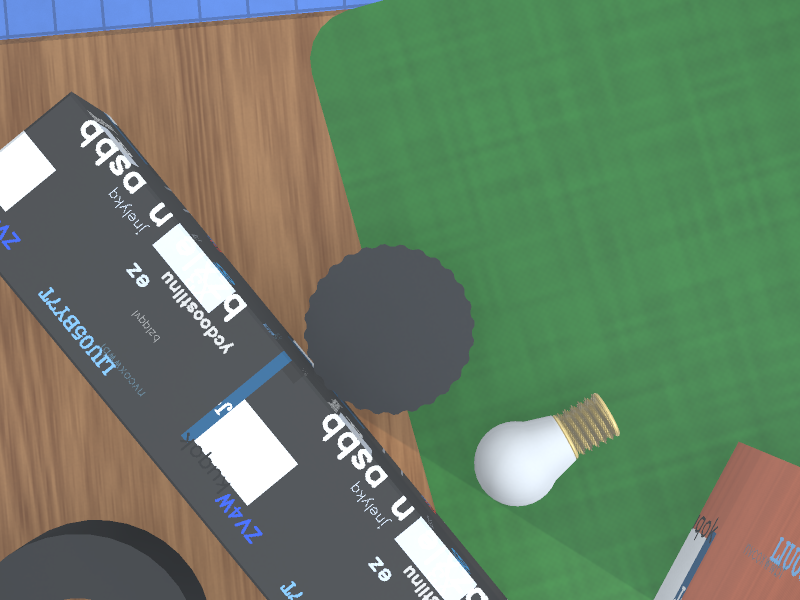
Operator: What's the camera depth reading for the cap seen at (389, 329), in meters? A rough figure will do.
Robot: 0.30
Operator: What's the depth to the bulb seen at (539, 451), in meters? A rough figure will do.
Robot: 0.29
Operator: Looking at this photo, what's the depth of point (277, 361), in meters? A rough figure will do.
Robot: 0.28
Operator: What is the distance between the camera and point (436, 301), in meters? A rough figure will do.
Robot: 0.30
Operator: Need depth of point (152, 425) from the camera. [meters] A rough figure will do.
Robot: 0.28
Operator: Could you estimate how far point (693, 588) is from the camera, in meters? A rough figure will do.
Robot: 0.29
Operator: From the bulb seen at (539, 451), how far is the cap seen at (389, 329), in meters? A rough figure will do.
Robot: 0.05
